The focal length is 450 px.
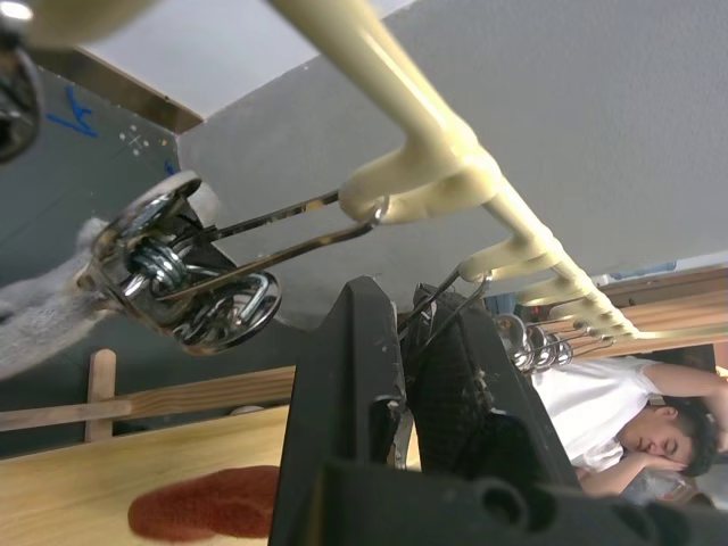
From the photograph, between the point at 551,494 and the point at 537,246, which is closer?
the point at 551,494

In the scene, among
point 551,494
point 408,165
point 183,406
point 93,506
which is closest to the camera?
point 551,494

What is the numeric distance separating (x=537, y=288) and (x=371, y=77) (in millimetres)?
100

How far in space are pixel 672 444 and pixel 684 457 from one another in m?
0.034

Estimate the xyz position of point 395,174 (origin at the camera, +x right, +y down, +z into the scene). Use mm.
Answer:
(6, -18, 80)

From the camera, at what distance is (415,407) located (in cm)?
7.9

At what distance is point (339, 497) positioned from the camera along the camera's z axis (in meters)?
0.046

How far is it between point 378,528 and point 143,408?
87.7cm

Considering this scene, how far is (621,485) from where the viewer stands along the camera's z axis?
978 mm

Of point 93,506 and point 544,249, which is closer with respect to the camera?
point 544,249

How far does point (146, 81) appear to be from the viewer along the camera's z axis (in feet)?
3.025

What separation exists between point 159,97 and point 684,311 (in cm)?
105.1

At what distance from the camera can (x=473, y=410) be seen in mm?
64

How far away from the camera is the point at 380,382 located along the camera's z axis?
6.3 cm

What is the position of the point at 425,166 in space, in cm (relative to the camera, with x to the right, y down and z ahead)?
(1.1, -1.9, 7.7)

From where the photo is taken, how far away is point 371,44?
0.063 m

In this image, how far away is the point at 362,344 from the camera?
0.224ft

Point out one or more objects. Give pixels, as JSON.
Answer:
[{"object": "hanger clip", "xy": [446, 284]}]
